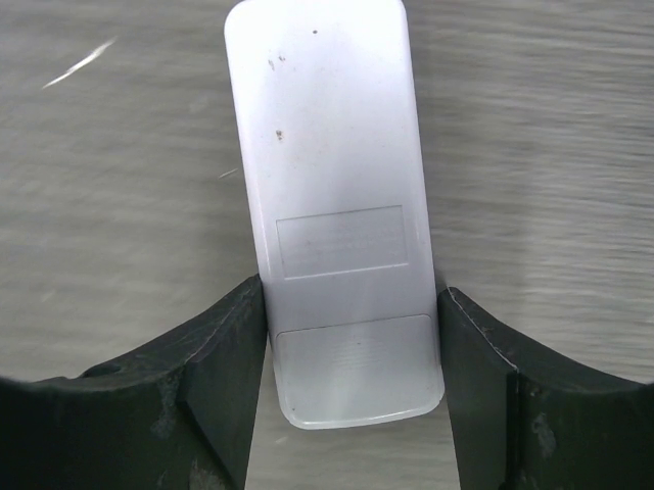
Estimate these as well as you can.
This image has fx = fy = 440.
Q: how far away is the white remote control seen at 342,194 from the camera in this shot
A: 5.0 inches.
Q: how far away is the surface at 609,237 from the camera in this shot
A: 5.7 inches.
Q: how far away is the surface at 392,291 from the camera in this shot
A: 5.1 inches.
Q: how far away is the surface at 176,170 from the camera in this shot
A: 6.1 inches.
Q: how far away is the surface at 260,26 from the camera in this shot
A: 4.9 inches.
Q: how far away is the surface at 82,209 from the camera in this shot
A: 6.3 inches.
